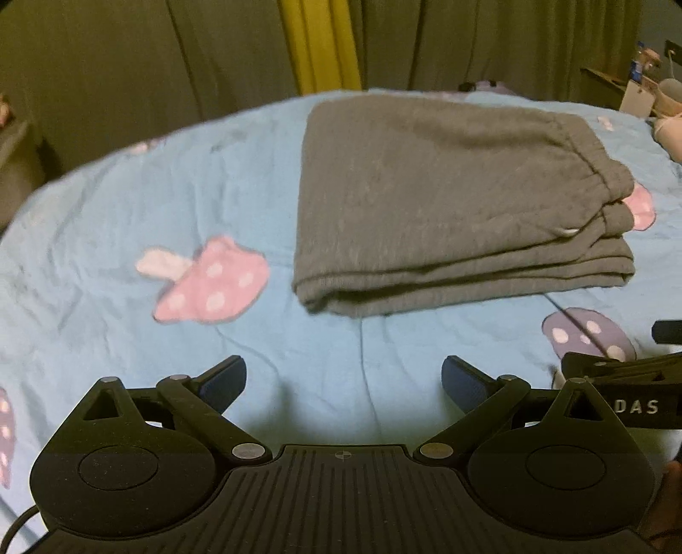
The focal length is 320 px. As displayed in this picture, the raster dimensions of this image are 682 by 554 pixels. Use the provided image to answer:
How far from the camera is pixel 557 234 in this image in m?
0.19

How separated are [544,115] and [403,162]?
17.6cm

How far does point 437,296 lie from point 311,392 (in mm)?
113

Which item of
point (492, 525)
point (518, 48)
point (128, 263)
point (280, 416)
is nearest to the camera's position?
point (492, 525)

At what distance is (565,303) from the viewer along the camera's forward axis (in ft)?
0.69

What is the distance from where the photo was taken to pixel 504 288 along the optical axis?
22.1cm

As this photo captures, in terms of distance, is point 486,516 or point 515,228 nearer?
point 486,516

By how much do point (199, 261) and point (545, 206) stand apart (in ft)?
0.99

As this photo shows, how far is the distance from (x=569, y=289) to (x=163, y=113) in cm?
135.6

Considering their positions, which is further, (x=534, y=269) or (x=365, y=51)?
(x=365, y=51)

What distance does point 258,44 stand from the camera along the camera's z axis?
84.7 centimetres

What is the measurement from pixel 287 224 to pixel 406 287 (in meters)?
0.14

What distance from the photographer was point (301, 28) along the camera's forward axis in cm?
80.0

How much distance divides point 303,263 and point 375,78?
1.14 metres

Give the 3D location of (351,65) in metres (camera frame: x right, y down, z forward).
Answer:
(0.032, -0.756, 0.926)

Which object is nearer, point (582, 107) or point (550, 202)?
point (550, 202)

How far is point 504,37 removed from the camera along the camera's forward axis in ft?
2.90

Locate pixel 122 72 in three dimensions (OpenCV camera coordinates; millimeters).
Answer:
(-851, -808, 799)

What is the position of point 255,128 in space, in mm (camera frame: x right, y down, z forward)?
(-136, -241, 447)

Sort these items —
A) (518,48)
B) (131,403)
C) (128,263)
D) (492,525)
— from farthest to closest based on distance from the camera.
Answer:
(518,48), (128,263), (131,403), (492,525)

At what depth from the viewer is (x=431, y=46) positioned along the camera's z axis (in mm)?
951

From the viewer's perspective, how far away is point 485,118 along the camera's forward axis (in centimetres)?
25.4

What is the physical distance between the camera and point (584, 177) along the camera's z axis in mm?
197
